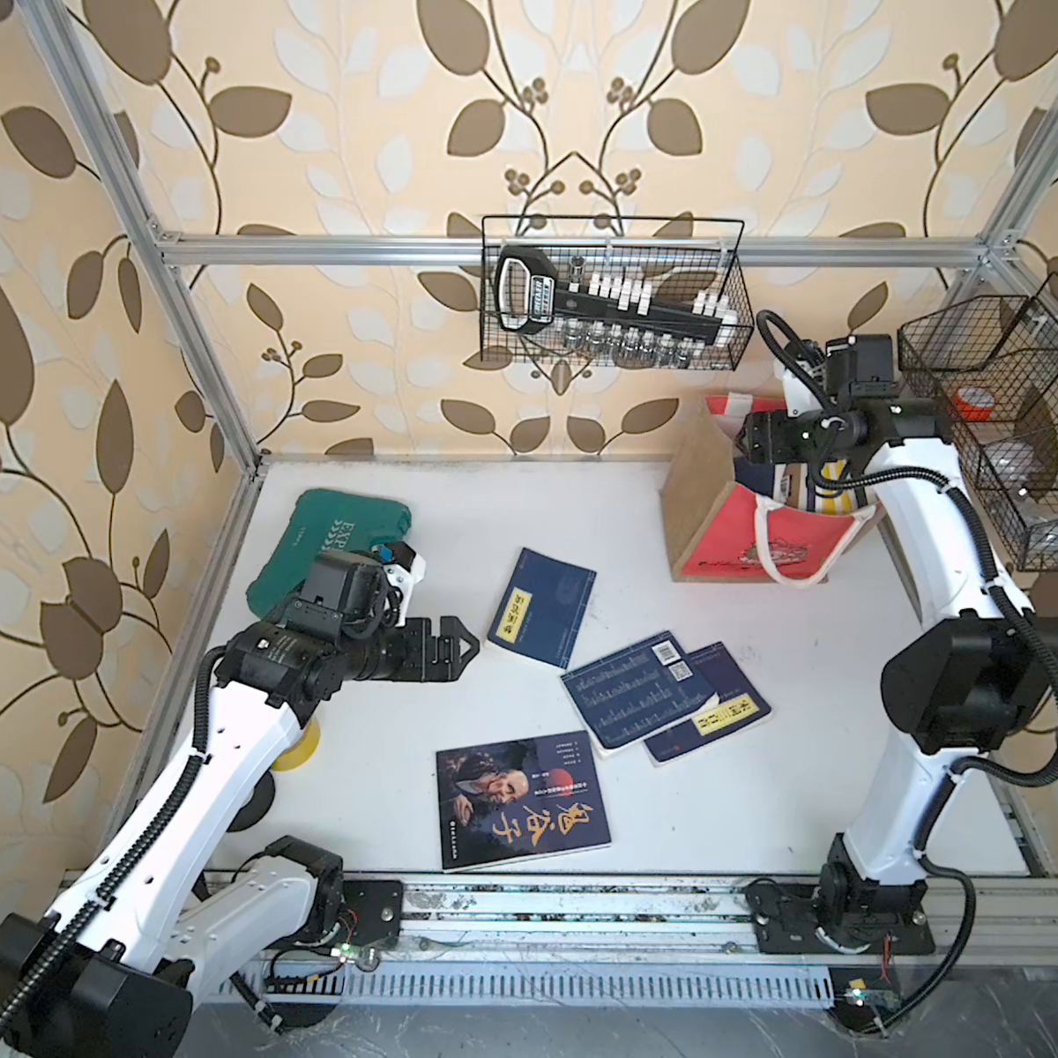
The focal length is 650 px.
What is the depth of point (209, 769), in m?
0.454
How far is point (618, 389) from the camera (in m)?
1.129
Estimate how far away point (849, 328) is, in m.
1.044
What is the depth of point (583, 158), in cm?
85.1
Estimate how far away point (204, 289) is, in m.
0.997
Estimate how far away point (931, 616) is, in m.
0.527
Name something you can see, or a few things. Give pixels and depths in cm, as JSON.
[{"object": "dark book large white characters", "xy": [497, 802], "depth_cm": 82.2}, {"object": "red tape roll in basket", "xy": [974, 403], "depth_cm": 81.6}, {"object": "socket wrench set in basket", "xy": [537, 291], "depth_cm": 86.2}]
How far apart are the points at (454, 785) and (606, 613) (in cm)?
34.1
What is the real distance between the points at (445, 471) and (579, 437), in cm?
26.0
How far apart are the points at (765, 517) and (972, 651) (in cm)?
39.0
